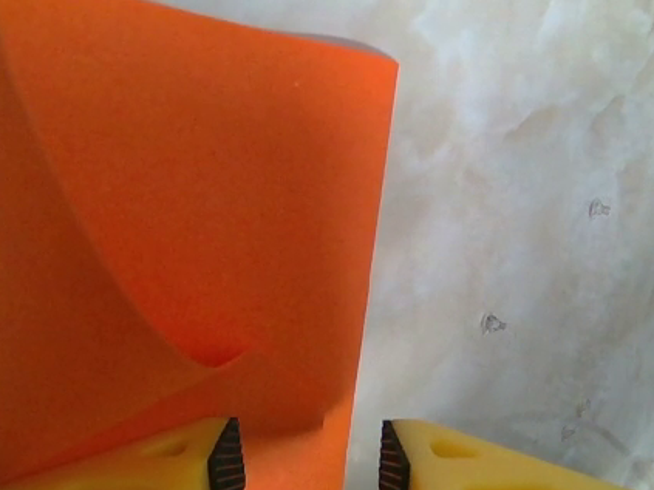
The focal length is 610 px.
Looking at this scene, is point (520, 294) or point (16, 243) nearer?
point (16, 243)

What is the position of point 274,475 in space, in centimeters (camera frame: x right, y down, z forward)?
(-0.9, 3.8, 10.2)

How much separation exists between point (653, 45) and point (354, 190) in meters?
0.12

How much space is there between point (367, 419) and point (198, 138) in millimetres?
69

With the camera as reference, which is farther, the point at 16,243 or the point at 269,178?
the point at 269,178

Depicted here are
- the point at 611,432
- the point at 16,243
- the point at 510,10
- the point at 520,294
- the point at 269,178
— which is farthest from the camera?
the point at 611,432

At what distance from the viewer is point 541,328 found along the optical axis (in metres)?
0.17

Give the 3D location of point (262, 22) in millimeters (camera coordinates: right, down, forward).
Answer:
(-9, -30, 80)

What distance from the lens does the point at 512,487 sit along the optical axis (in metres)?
0.07

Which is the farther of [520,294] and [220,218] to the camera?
[520,294]

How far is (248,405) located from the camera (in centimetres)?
9.4

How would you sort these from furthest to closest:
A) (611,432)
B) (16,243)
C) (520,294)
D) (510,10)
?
(611,432)
(520,294)
(510,10)
(16,243)

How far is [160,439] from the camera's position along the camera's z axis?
0.269 feet

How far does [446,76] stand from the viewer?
0.11 metres

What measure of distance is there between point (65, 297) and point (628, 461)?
10.21 inches

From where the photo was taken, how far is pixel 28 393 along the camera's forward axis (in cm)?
6.9

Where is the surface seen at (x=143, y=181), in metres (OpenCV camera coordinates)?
(-0.022, -0.008, 0.072)

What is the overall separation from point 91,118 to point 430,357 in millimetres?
89

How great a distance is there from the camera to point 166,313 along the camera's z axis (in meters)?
0.08

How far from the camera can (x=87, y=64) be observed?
6.4 cm

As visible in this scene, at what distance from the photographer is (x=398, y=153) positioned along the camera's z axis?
106 mm

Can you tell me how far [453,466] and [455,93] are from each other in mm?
67
